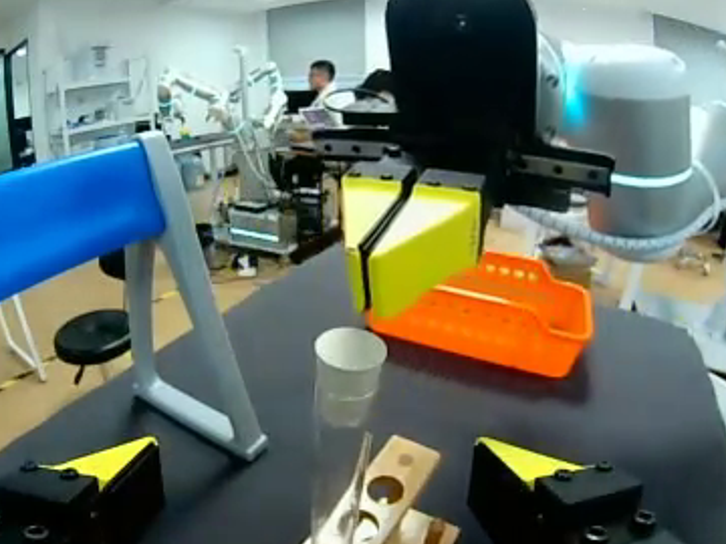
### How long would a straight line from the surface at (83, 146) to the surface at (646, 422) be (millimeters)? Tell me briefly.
The distance of the surface at (83, 146) from the surface at (646, 422) is about 4876 mm.

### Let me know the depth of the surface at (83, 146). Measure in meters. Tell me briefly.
In this image, the depth of the surface at (83, 146) is roughly 3.693 m.

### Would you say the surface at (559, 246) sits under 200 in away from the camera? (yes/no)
yes

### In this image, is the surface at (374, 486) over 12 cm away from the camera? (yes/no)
yes

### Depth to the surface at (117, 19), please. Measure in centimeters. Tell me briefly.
From the viewpoint of this photo, the surface at (117, 19) is 370.8 cm away.

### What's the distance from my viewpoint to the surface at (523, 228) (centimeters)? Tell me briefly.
The surface at (523, 228) is at a depth of 353.3 cm.

